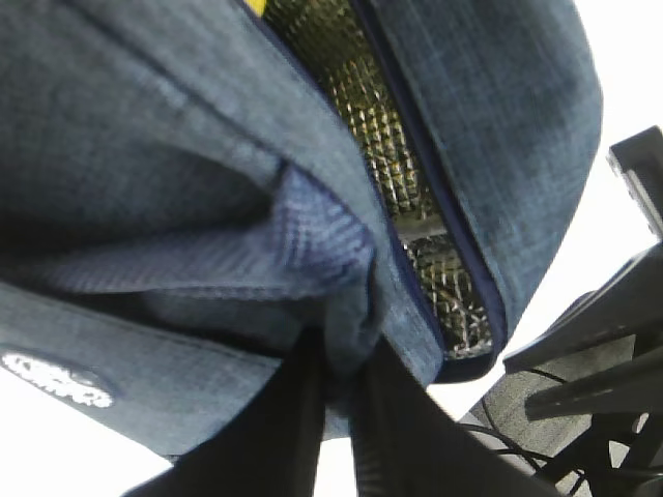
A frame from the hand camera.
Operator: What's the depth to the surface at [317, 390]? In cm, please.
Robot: approximately 8.7 cm
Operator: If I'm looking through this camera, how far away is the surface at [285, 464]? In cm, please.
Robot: approximately 6.7 cm
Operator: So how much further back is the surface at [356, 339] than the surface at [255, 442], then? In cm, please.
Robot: approximately 2.8 cm
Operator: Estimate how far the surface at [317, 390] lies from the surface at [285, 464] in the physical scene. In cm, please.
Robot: approximately 2.1 cm
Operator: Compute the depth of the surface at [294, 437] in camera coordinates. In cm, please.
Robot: approximately 7.4 cm
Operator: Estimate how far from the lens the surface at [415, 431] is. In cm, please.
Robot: approximately 7.5 cm
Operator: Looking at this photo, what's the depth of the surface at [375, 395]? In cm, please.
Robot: approximately 8.6 cm
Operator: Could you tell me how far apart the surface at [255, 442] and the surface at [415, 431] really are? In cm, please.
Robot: approximately 2.3 cm
